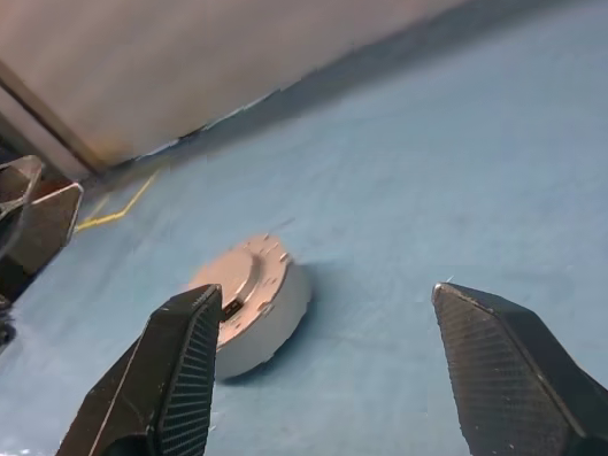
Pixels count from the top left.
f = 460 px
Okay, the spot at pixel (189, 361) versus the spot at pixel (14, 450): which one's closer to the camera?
The spot at pixel (189, 361).
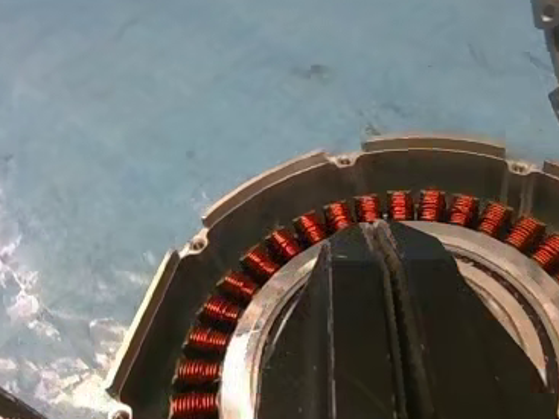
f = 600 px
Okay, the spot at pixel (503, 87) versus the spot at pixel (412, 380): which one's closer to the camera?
The spot at pixel (412, 380).
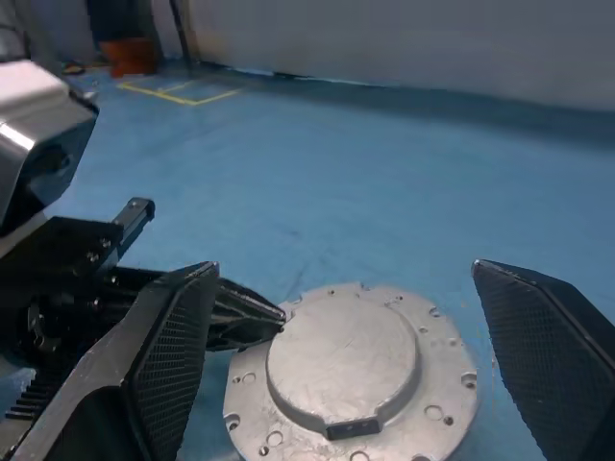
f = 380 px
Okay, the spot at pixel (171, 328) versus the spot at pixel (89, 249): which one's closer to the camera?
The spot at pixel (171, 328).
